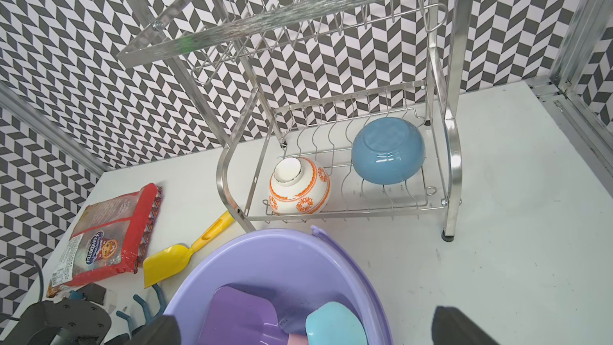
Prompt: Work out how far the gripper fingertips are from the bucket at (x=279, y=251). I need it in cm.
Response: 19.8

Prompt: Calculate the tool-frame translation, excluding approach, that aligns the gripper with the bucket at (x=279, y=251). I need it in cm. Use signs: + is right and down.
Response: (-1.3, 11.5)

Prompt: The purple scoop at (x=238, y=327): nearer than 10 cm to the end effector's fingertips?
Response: No.

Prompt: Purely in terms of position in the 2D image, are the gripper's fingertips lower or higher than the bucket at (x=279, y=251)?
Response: Lower.

